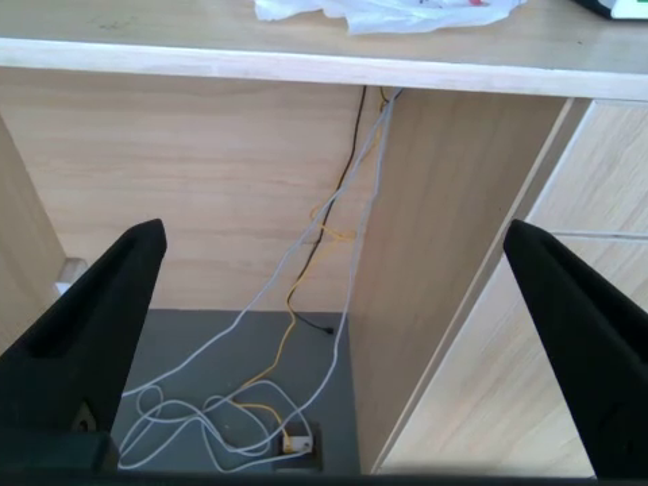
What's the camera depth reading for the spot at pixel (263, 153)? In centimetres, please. 91.6cm
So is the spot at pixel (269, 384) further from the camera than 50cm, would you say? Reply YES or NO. YES
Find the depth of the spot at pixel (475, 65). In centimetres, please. 28.6cm
